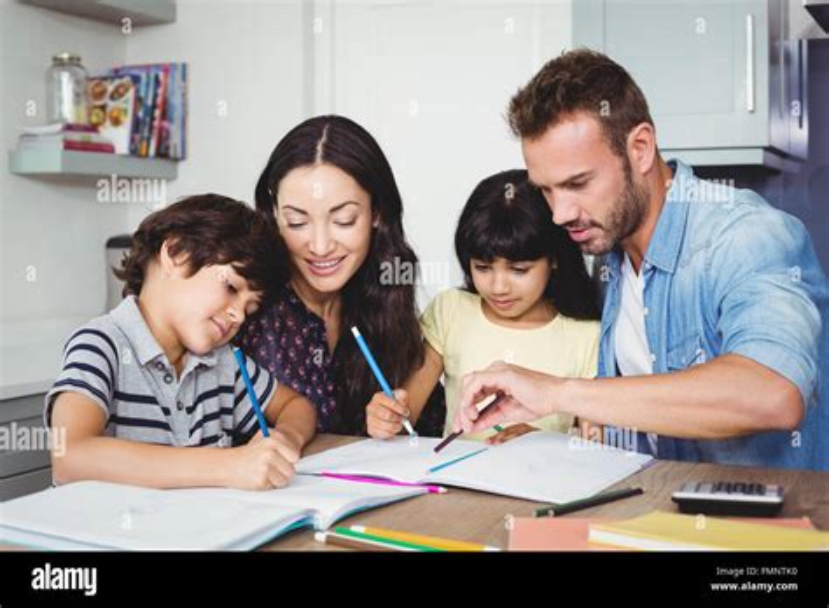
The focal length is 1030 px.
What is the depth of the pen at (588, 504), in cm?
107.7
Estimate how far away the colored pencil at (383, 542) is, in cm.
93.0
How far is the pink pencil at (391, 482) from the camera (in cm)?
120.2
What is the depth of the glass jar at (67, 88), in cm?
296.7
